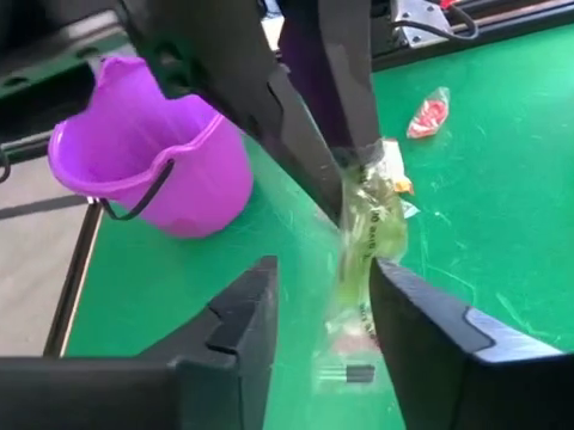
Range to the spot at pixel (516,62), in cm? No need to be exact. Roughly 41 cm from the viewpoint.
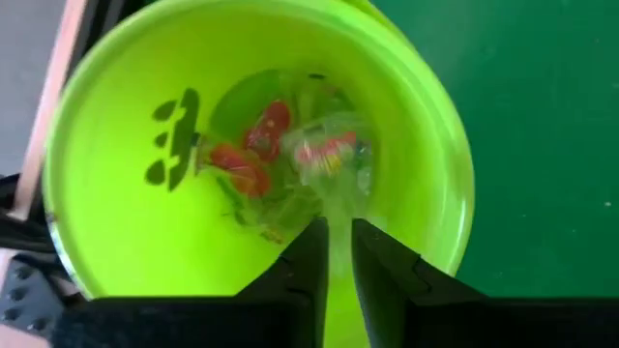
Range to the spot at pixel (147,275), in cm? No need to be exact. Roughly 14 cm from the viewpoint.
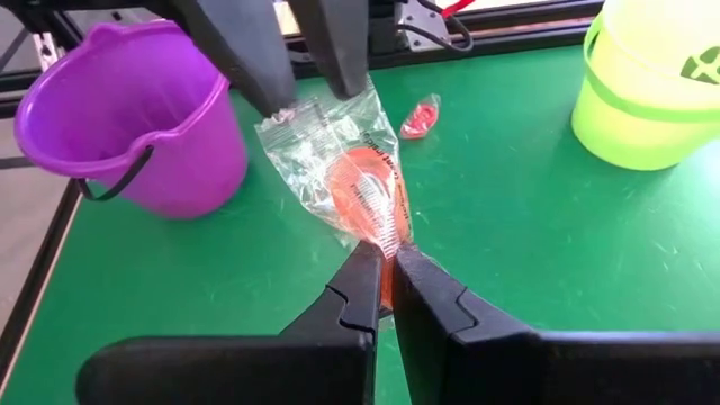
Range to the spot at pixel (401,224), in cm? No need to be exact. Roughly 11 cm from the viewpoint.
